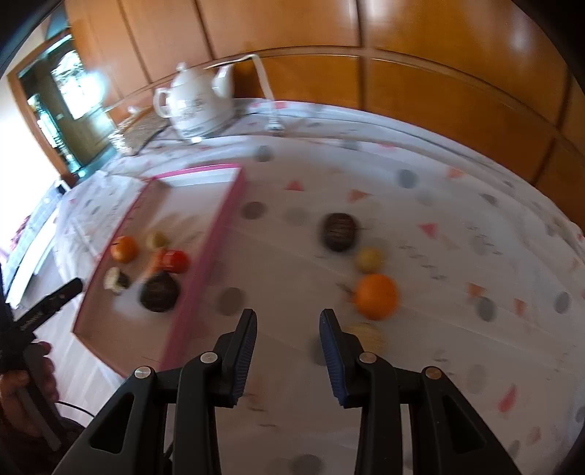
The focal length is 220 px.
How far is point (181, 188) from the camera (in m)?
0.332
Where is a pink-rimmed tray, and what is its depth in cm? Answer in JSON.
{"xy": [189, 205], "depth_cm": 30.4}
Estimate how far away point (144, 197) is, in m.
0.319
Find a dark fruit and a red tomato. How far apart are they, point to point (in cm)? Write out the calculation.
Dark fruit: at (340, 228), depth ≈ 22.4 cm
Red tomato: at (175, 261), depth ≈ 22.4 cm
Offset in the image plane ≈ 17.9 cm
Depth offset = 22.4 - 22.4 = 0.0 cm
Total distance = √(offset in the image plane² + depth offset²) = √(17.9² + 0.0²) = 17.9 cm
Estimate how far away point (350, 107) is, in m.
0.364
